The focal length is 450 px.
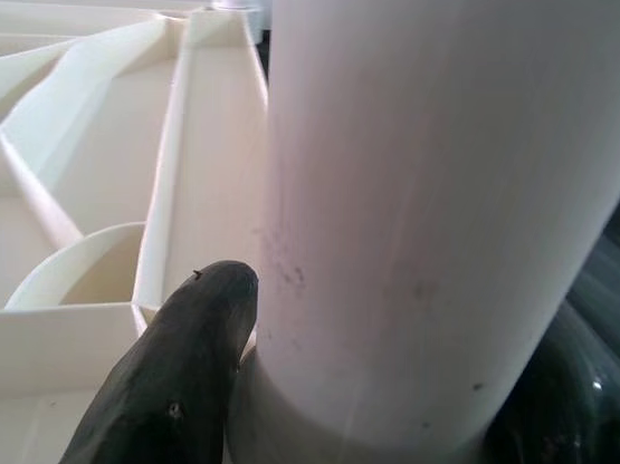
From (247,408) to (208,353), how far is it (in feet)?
0.037

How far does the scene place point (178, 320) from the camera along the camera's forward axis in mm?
67

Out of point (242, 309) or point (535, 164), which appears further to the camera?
point (242, 309)

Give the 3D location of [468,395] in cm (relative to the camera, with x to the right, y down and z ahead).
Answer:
(2.0, 2.0, 5.6)

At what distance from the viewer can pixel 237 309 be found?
72mm

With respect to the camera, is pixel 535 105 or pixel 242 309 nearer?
pixel 535 105

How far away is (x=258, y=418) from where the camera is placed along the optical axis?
0.066 meters

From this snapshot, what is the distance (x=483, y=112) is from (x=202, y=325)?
47mm

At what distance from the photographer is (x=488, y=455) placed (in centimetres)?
6.4

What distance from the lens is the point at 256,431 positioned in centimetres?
6.6

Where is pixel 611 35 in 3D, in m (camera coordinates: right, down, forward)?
(0.030, -0.020, 0.045)

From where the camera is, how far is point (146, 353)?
0.062 m

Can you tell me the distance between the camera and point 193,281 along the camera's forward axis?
3.11 inches

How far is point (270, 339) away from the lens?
6.2 centimetres

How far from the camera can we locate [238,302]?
7.3 cm

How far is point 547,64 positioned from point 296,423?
2.09 inches

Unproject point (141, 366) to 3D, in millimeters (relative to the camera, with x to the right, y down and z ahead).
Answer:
(-23, 18, 61)

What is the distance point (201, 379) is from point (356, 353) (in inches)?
0.86

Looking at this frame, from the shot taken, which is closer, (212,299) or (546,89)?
(546,89)

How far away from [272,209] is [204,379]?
0.082 feet
